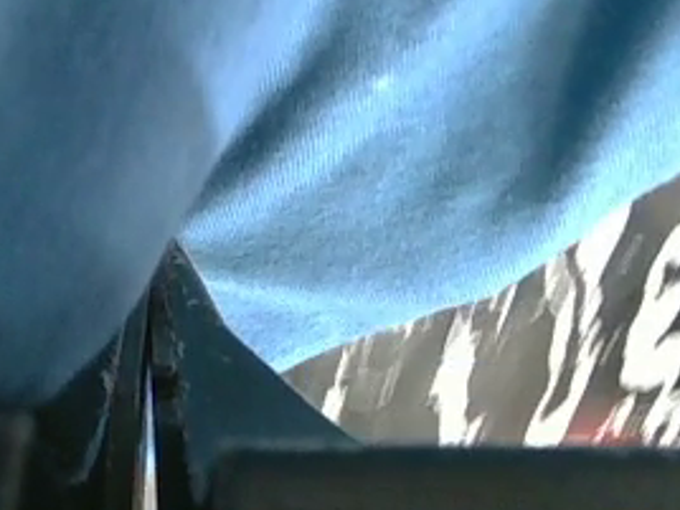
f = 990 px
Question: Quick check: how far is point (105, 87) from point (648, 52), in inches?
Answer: Roughly 4.1 inches in a straight line.

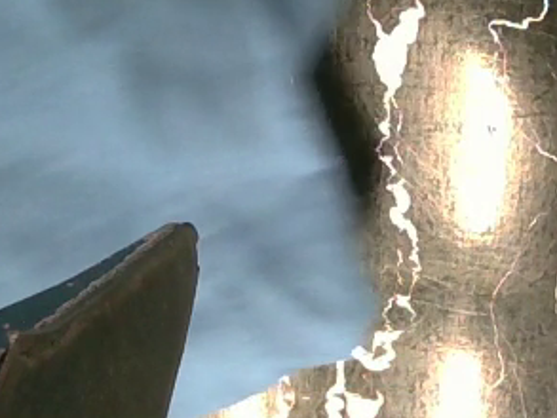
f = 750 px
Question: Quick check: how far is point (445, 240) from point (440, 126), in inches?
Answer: Roughly 1.8 inches in a straight line.

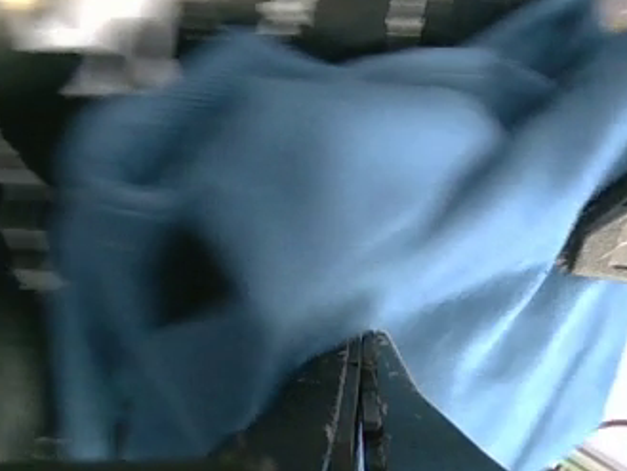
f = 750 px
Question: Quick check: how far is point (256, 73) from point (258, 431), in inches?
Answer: Roughly 2.1 inches in a straight line.

